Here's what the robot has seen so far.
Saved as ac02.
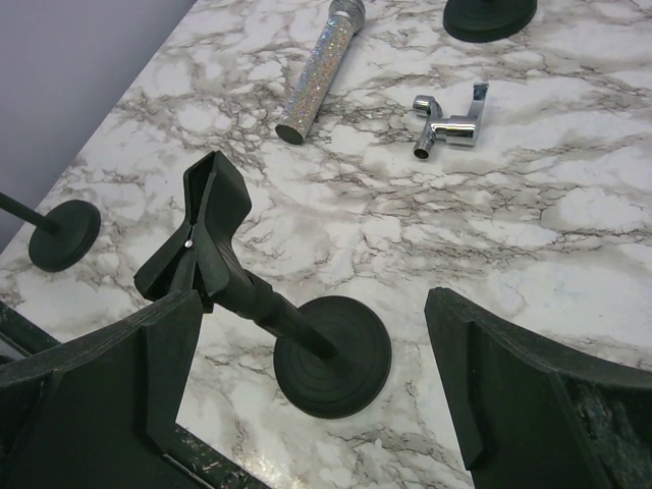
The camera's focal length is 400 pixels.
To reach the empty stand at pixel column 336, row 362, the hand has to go right.
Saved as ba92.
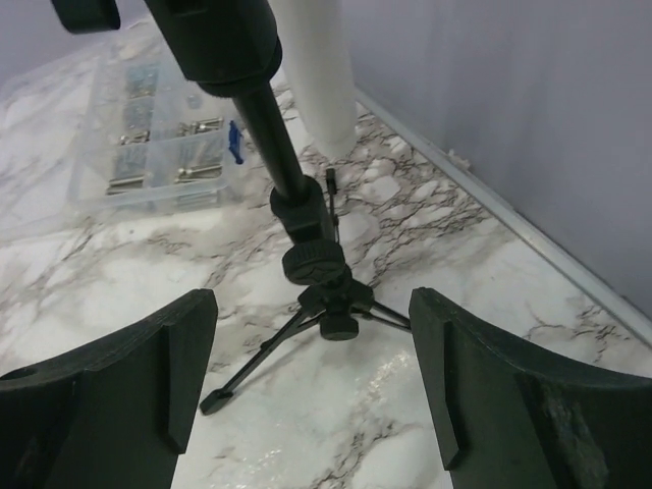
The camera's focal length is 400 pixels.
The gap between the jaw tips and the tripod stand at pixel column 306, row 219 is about 3.1 cm.
